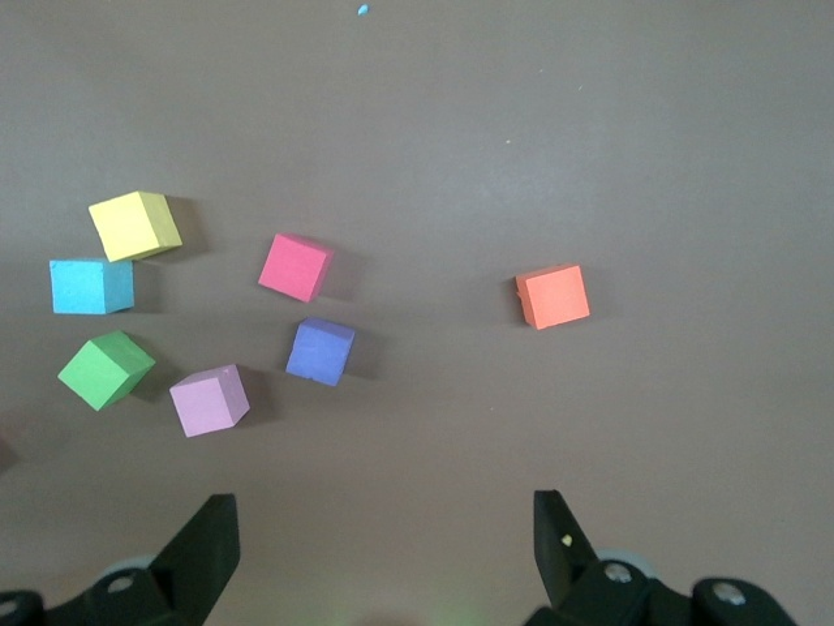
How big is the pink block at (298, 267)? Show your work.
Physical size ≈ 6.5 cm
Endpoints: (267, 256), (323, 277)
Size in pixels = √((323 - 267)² + (277 - 256)²) = 60 px
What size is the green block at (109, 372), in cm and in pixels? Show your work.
Physical size ≈ 7.1 cm
Endpoints: (82, 348), (130, 390)
Size in pixels = √((130 - 82)² + (390 - 348)²) = 64 px
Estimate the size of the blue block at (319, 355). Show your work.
Physical size ≈ 6.8 cm
Endpoints: (312, 379), (329, 322)
Size in pixels = √((329 - 312)² + (379 - 322)²) = 59 px
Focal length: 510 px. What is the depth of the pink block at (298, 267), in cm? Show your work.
Depth = focal length · physical size / size in pixels = 510 · 6.5 / 60 = 55.2 cm
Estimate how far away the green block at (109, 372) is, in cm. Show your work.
Depth = focal length · physical size / size in pixels = 510 · 7.1 / 64 = 56.6 cm
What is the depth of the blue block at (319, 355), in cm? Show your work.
Depth = focal length · physical size / size in pixels = 510 · 6.8 / 59 = 58.8 cm
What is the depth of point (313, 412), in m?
0.648
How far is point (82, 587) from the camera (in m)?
0.686
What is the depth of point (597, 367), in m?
0.636
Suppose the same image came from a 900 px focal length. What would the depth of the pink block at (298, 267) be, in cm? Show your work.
Depth = focal length · physical size / size in pixels = 900 · 6.5 / 60 = 97.5 cm
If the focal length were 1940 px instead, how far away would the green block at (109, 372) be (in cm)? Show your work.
Depth = focal length · physical size / size in pixels = 1940 · 7.1 / 64 = 215.2 cm
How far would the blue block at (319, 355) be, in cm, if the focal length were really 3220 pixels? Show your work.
Depth = focal length · physical size / size in pixels = 3220 · 6.8 / 59 = 371.1 cm
